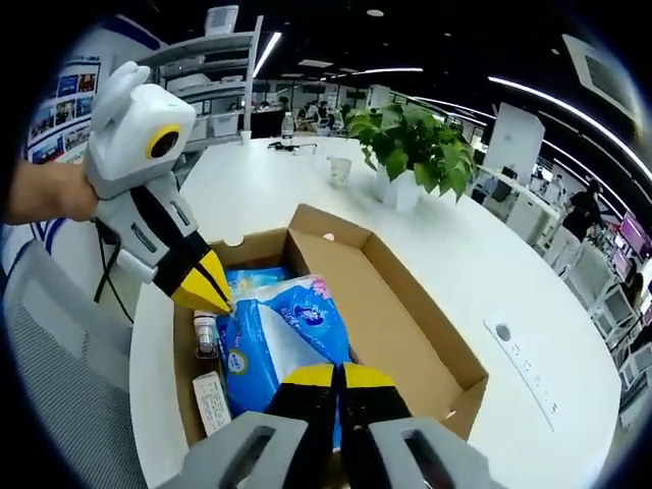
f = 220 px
Query: Find the difference in distance from the camera, the small bottle seen at (206, 331) versus the spot at (204, 399).
A. 4.5 cm
B. 6.8 cm
C. 3.0 cm
Result: B. 6.8 cm
Query: Find the difference in distance from the camera, the spot at (487, 179) versus the spot at (416, 187).
A. 455.3 cm
B. 277.8 cm
Result: B. 277.8 cm
Query: Find the difference in distance from the camera, the spot at (341, 171) versus the spot at (236, 363).
A. 52.0 cm
B. 8.9 cm
C. 16.1 cm
D. 28.9 cm
Result: A. 52.0 cm
